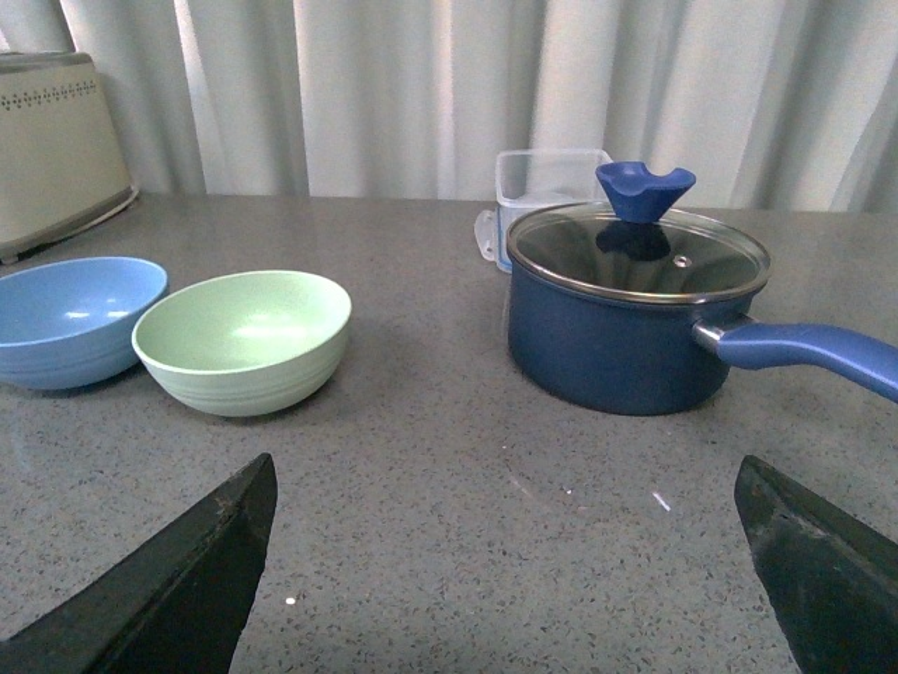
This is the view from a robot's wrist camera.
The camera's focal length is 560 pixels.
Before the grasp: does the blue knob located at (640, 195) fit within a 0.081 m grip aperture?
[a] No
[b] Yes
[b]
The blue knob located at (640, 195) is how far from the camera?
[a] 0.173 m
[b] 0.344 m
[b]
